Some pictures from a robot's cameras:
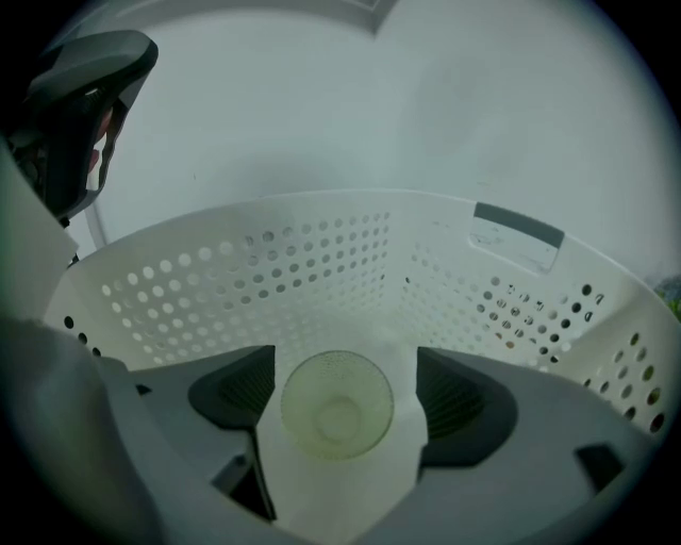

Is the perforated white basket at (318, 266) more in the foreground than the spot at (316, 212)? No
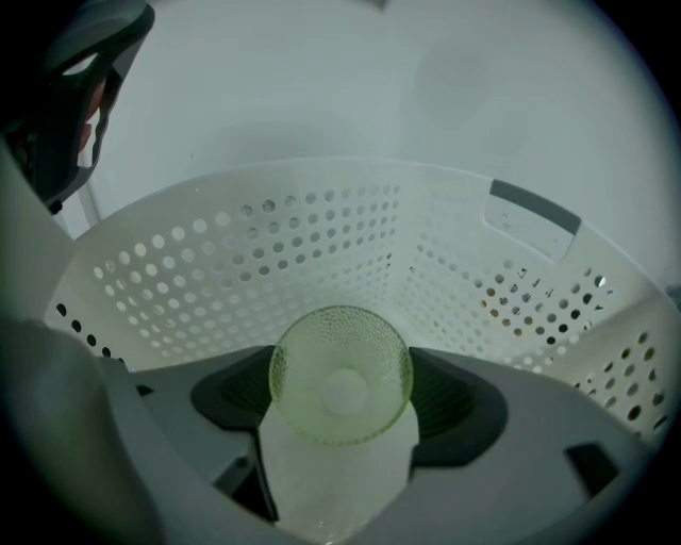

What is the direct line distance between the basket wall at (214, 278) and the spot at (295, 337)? ~0.084 m
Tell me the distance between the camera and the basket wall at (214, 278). ~0.108 m
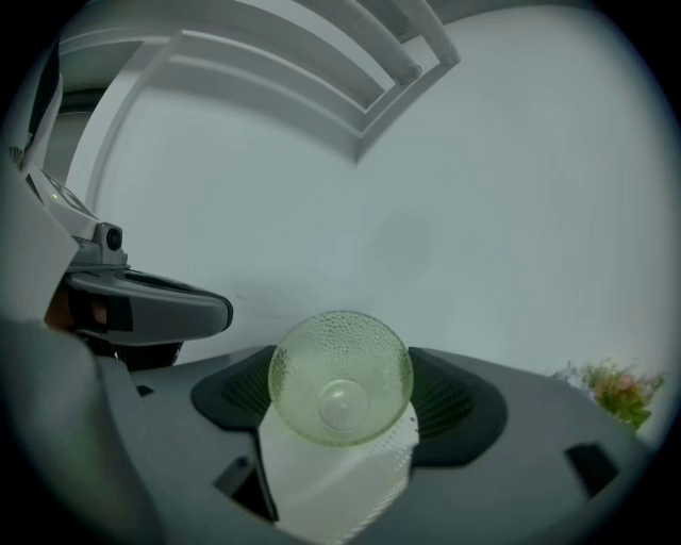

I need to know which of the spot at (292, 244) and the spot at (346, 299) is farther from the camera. The spot at (346, 299)
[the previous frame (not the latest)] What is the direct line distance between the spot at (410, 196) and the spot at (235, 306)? ~0.214 m
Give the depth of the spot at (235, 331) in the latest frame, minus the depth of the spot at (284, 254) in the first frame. 0.358 m
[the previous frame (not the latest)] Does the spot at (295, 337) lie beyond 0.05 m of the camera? Yes
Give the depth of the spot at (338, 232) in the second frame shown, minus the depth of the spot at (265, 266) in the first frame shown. 0.021 m
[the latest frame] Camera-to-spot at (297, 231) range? ~0.585 m
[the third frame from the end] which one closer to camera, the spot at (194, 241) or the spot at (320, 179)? The spot at (194, 241)
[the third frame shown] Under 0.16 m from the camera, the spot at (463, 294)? No
